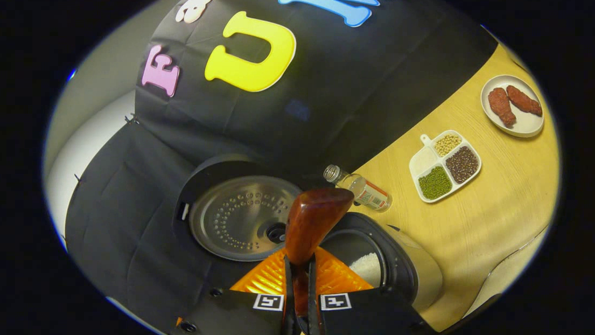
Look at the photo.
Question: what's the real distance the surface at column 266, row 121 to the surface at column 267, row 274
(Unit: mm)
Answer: 586mm

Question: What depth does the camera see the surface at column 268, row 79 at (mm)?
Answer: 497mm

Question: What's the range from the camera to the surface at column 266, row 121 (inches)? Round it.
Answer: 24in

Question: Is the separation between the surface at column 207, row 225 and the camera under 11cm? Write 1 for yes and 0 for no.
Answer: 0

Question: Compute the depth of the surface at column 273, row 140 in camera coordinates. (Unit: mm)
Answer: 652mm

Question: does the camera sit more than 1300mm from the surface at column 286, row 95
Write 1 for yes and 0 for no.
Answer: 0

